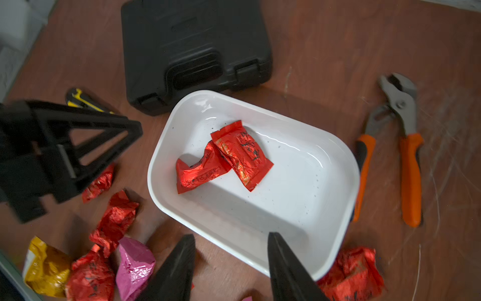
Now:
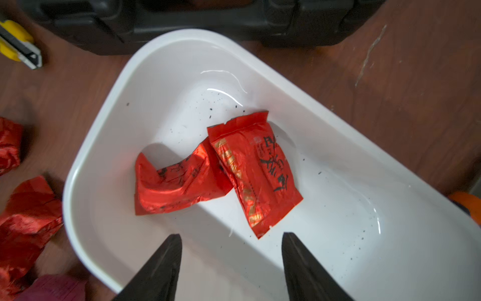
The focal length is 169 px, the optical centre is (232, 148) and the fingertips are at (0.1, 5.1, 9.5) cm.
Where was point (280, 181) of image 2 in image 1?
[255, 154]
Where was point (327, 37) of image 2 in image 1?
[259, 79]
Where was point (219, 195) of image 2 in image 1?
[223, 172]
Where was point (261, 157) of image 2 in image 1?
[241, 143]
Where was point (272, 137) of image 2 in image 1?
[245, 131]
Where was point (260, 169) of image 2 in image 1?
[242, 149]
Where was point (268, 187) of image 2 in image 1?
[248, 158]
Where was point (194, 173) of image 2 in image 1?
[207, 157]
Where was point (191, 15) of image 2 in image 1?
[195, 86]
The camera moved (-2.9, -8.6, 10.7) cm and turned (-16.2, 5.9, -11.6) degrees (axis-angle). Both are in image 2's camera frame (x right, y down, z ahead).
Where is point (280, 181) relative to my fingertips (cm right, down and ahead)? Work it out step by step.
Same point in image 1: (255, 154)
Lens distortion: small
Corrected for the turn = (255, 154) rotated by (16.2, -5.9, 11.6) degrees = (241, 109)
Disparity in y = 109 - 181 = -72 px
Pixels from centre = 109 - 148 = -39 px
Depth = (focal length · move down - pixels from centre · move ahead) / disparity = (169 · (-8.6) - (-39) · 10.7) / (-72) = (-1453.4 - (-417.3)) / (-72) = -1036.1 / (-72) = 14.4 cm
Right of the camera = (x - centre x) · depth / focal length = (280 - 232) · 14.4 / 169 = 4.1 cm
Down from the camera = (y - centre y) · depth / focal length = (181 - 148) · 14.4 / 169 = 2.8 cm
Offset = (right, down, depth) - fingertips = (4.1, 2.8, 14.4) - (0.1, 5.1, 9.5) = (4.0, -2.3, 4.9) cm
Would the fingertips close on that exact spot? no
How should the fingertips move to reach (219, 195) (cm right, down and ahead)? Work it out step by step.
Same point in image 1: (223, 172)
Lens distortion: small
Corrected for the turn = (223, 172) rotated by (16.2, -5.9, 11.6) degrees = (206, 120)
Disparity in y = 120 - 195 = -75 px
Pixels from centre = 120 - 148 = -28 px
Depth = (focal length · move down - pixels from centre · move ahead) / disparity = (169 · (-8.6) - (-28) · 10.7) / (-75) = (-1453.4 - (-299.6)) / (-75) = -1153.8 / (-75) = 15.4 cm
Right of the camera ≈ -1.2 cm
Down from the camera ≈ 4.0 cm
Offset = (right, down, depth) - fingertips = (-1.2, 4.0, 15.4) - (0.1, 5.1, 9.5) = (-1.3, -1.1, 5.9) cm
Would the fingertips close on that exact spot? no
